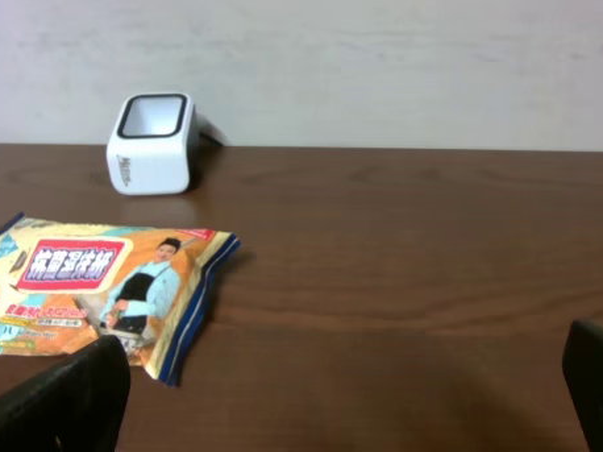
### Would the white barcode scanner be cut away before the middle if you cropped the photo bit by bit from its right side?
[A] yes [B] no
B

### If the printed snack pouch were pushed sideways toward the image's middle, would it go left or right?
[A] left [B] right
B

### Suppose a laser rangefinder on the camera measures both. Which reflection returns sooner, the white barcode scanner or the printed snack pouch?
[A] the white barcode scanner [B] the printed snack pouch
B

### To centre the white barcode scanner in the photo, should the white barcode scanner be slid left or right, as seen from the camera?
[A] left [B] right
B

